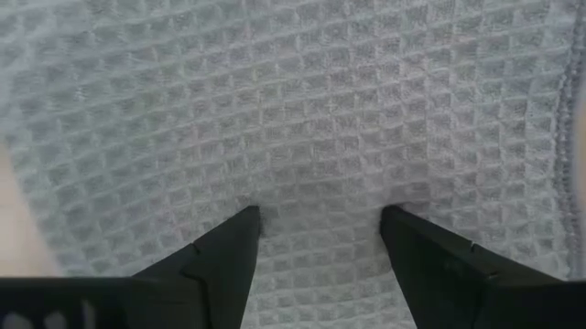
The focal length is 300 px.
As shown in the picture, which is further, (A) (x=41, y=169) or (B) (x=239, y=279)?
(A) (x=41, y=169)

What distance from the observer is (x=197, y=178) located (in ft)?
0.35

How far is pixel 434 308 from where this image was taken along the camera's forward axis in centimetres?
7.5

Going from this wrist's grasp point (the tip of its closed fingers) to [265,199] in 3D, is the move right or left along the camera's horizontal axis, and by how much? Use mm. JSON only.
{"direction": "left", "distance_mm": 21}

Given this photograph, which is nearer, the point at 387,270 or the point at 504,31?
the point at 504,31

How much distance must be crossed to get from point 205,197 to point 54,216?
60mm

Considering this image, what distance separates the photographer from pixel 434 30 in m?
0.09

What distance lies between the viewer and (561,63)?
93 millimetres

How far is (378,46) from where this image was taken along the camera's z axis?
0.09 meters

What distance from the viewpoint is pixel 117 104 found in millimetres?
102

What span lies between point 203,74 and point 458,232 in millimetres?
106

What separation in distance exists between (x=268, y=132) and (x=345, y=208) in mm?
39

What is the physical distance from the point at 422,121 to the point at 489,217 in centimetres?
4.4

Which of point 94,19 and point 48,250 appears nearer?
point 94,19

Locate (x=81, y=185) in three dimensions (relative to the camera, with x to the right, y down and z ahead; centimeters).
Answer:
(-7.9, 0.7, 10.9)

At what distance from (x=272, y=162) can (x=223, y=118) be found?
0.88 inches

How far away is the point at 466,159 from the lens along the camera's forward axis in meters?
0.10

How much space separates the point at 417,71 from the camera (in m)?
0.10

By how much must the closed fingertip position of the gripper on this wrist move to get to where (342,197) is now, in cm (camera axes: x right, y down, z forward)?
(0.7, -0.7, -0.3)

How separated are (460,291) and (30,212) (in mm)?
146

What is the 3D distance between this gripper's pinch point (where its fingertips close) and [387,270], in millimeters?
32

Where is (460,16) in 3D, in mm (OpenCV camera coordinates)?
(51, -47, 91)

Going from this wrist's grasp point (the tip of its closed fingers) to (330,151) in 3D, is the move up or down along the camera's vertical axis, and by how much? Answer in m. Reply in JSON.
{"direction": "up", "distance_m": 0.024}

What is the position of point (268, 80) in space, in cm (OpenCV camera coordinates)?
(-0.9, -2.8, 9.8)

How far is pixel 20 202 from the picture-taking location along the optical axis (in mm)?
113
